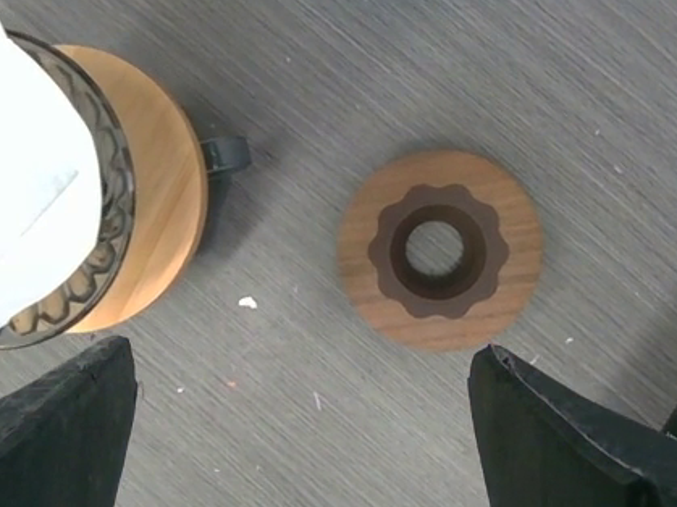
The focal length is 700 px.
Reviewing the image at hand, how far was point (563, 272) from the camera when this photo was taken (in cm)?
36.7

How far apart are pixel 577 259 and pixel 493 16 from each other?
0.432ft

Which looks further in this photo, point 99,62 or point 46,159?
point 99,62

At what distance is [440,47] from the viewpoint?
36.5 centimetres

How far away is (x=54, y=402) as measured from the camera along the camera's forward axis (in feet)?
0.339

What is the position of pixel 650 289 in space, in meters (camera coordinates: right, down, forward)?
(0.160, 0.019, 0.365)

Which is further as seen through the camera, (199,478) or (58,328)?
(199,478)

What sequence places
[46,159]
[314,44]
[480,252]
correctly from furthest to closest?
1. [314,44]
2. [480,252]
3. [46,159]

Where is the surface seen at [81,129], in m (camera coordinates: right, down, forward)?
(-0.076, -0.036, 0.204)

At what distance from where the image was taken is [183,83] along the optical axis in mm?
376

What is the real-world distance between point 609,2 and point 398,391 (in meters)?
0.227

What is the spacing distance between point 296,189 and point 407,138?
0.212 feet

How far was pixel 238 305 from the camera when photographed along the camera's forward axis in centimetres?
38.1

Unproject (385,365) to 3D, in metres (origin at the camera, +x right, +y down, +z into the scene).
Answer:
(0.025, 0.061, 0.377)

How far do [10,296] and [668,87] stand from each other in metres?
0.320

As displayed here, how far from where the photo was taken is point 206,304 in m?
0.383

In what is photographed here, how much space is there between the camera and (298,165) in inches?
14.74

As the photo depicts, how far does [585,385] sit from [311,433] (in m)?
0.149

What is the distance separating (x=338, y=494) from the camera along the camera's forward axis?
0.383m

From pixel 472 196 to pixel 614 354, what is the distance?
116mm

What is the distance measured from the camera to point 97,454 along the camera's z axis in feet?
0.400

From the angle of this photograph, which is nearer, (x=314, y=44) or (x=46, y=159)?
(x=46, y=159)

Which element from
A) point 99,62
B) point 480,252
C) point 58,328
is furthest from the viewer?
point 480,252
